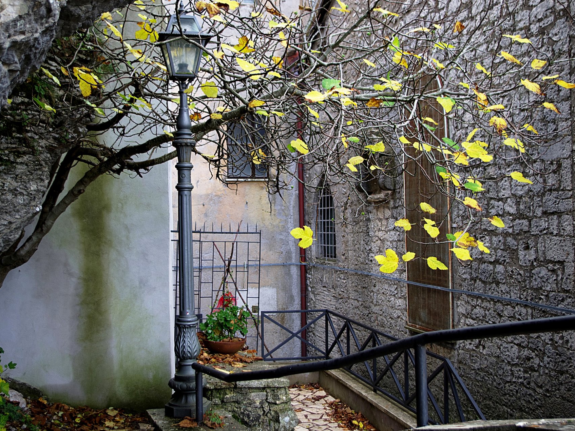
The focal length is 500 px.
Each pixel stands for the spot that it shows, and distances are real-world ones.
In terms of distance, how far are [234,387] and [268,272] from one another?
20.4 feet

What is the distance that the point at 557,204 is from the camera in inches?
183

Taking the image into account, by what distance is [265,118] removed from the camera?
6.18m

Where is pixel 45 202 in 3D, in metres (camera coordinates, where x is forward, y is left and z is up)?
(4.27, 2.09, 0.11)

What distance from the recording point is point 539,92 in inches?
153

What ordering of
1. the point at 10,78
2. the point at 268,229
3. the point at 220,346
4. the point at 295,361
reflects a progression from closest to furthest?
the point at 10,78 → the point at 220,346 → the point at 295,361 → the point at 268,229

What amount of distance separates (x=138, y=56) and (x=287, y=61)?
7.70 meters

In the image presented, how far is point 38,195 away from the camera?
3629 mm

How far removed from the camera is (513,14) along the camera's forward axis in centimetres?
520

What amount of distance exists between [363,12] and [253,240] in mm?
5108

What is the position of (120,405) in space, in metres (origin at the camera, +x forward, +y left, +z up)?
(4.84, 1.62, -1.85)

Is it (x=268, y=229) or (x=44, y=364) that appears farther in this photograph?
(x=268, y=229)

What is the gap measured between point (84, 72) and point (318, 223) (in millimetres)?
7855

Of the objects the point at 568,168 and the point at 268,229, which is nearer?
the point at 568,168

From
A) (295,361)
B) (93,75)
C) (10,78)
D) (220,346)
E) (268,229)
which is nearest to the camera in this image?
(10,78)

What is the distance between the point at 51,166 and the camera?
391 centimetres

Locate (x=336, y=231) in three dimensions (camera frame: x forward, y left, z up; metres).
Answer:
(9.99, -0.98, -0.31)

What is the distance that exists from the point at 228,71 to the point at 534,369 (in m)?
4.00

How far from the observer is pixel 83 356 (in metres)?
4.79

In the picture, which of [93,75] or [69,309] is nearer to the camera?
[93,75]

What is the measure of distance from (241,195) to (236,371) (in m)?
6.32

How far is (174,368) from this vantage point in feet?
17.1

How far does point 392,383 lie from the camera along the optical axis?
25.2 feet
